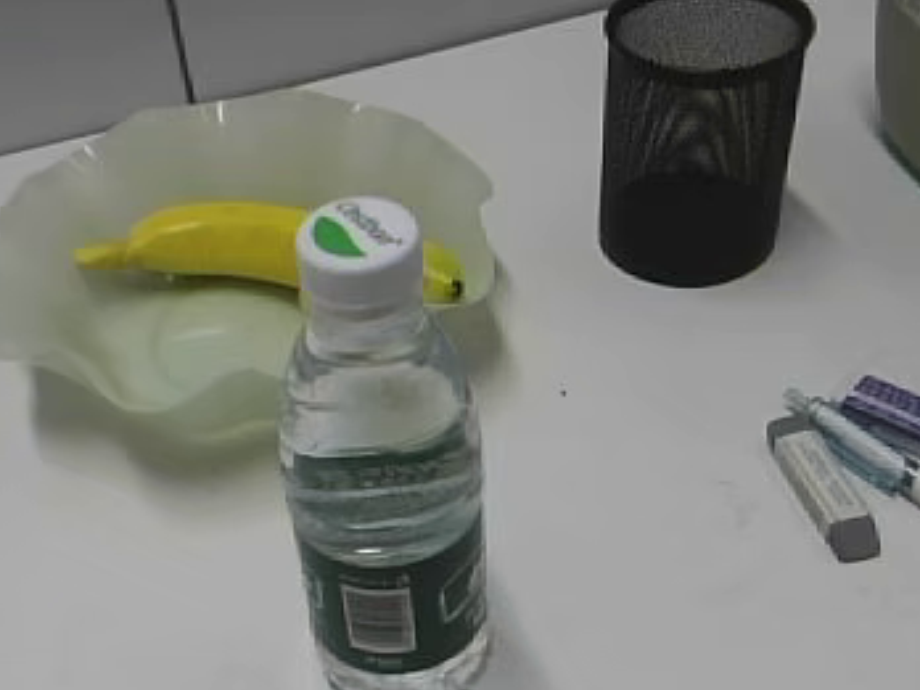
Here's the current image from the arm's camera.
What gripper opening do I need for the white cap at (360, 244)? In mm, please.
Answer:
Approximately 30 millimeters
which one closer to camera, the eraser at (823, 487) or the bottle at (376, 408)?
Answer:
The bottle
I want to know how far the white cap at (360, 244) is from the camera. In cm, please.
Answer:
Approximately 31.2 centimeters
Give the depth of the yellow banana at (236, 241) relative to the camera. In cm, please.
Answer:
Approximately 56.3 centimeters
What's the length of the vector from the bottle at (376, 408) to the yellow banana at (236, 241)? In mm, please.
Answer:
Approximately 257 millimeters
